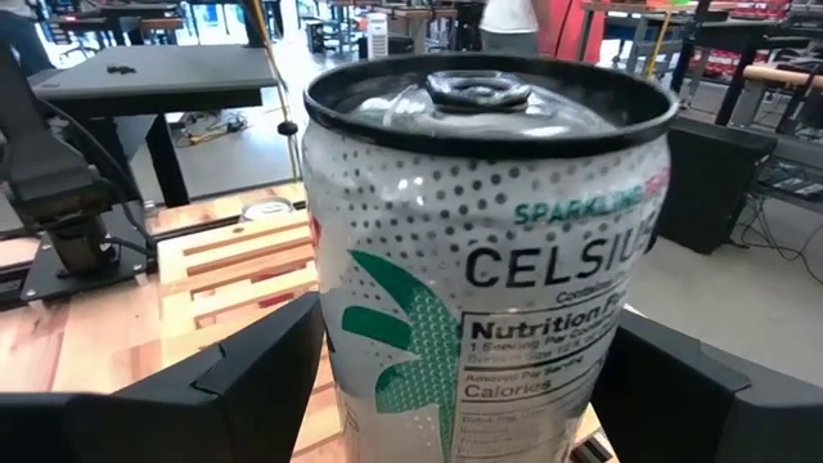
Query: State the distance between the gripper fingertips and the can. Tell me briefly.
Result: 2.3 inches in a straight line.
